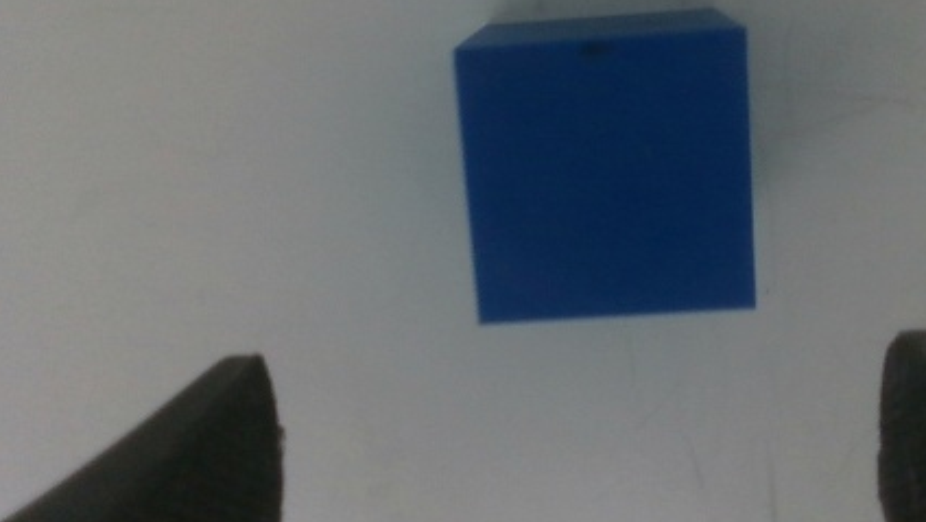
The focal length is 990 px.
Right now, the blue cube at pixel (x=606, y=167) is 0.06m from the gripper tips.
